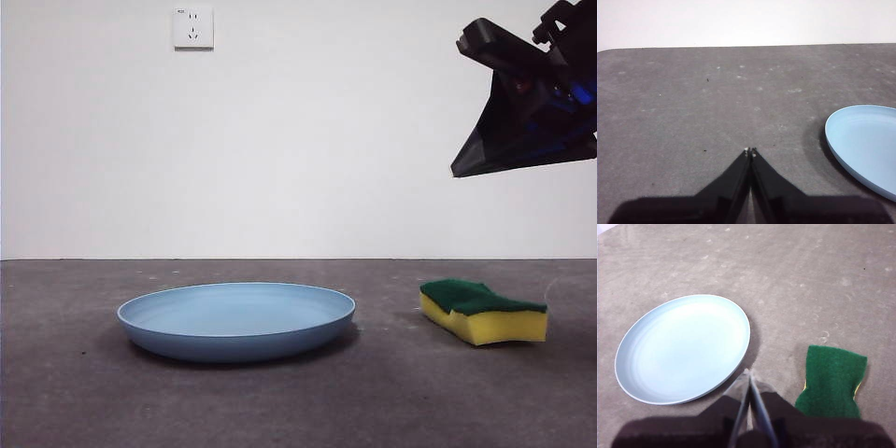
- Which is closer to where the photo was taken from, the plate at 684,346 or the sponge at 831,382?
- the sponge
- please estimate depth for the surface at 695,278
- ~45.3 cm
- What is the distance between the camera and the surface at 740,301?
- ~38.7 cm
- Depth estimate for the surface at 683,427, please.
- ~5.4 cm
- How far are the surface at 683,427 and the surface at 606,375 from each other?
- ~33.3 cm
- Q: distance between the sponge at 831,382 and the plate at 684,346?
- ~21.7 cm
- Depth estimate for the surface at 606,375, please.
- ~31.8 cm
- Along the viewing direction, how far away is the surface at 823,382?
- ~23.4 cm
